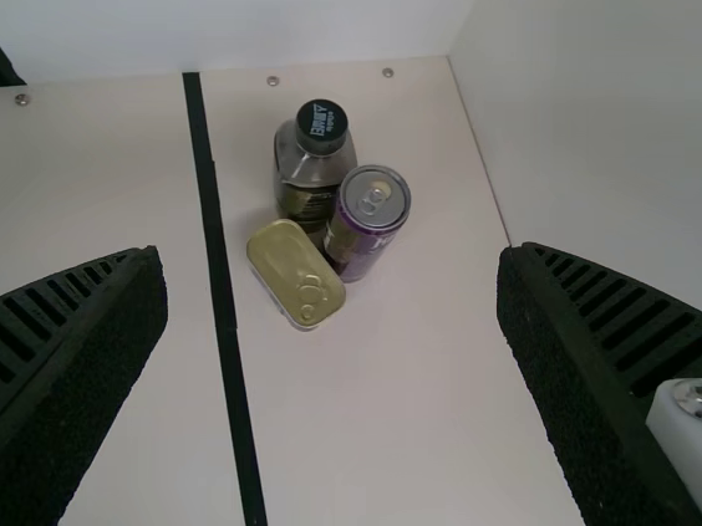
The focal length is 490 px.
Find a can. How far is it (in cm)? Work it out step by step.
Position in the image: (372, 205)
Edges: (336, 210), (393, 238)
Apparent size = √((393 − 336)² + (238 − 210)²) = 64 px
Real size ≈ 4.9 cm
Depth = focal length × real size ÷ apparent size = 490 × 4.9 ÷ 64 = 37.5 cm
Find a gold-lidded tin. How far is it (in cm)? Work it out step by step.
Position in the image: (306, 289)
Edges: (262, 229), (327, 316)
Apparent size = √((327 − 262)² + (316 − 229)²) = 109 px
Real size ≈ 9.8 cm
Depth = focal length × real size ÷ apparent size = 490 × 9.8 ÷ 109 = 44.1 cm
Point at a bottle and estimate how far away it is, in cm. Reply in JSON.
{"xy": [314, 149], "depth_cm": 36.8}
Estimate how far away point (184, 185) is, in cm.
49.8
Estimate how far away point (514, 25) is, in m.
0.487
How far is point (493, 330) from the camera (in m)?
0.506
